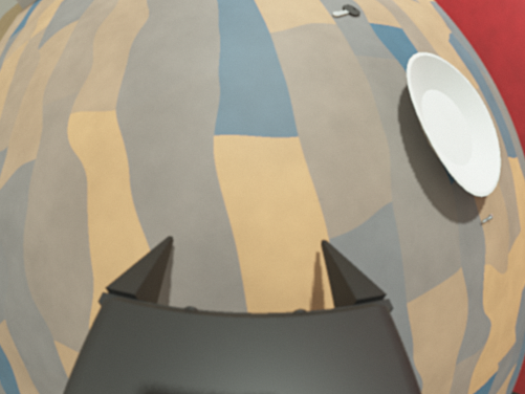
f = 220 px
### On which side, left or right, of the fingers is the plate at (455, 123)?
Right

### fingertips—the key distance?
24.5 cm

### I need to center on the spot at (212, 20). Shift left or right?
Left

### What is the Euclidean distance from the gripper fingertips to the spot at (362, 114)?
11.9 cm

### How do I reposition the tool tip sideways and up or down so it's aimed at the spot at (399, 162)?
Right 11.0 cm, up 3.1 cm

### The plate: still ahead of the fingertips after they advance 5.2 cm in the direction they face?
Yes

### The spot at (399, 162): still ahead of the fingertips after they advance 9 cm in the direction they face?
No

